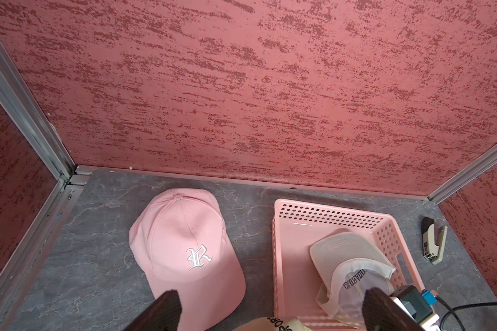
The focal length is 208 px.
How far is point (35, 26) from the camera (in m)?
0.317
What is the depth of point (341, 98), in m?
0.463
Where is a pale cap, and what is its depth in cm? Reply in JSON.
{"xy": [350, 264], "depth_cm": 50.6}
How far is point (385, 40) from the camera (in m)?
0.383
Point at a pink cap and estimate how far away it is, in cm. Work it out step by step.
Position in the image: (186, 247)
Edge pixels: (159, 194), (220, 321)
Size in pixels = √((220 − 159)² + (321 − 194)²) = 141 px
True size ≈ 24.4 cm
Depth = focal length × true size ÷ size in pixels = 208 × 24.4 ÷ 141 = 36.0 cm
